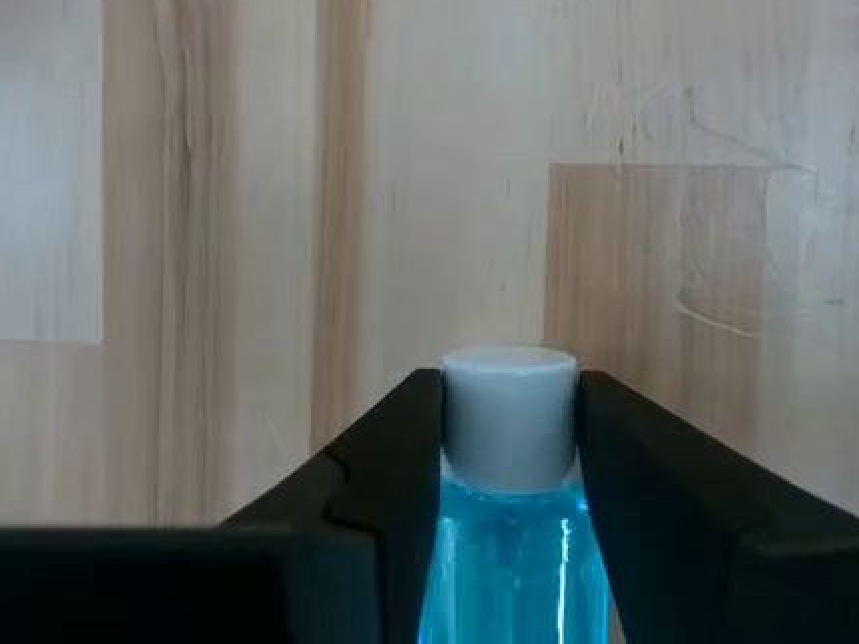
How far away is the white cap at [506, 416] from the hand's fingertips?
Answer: 0.014 m
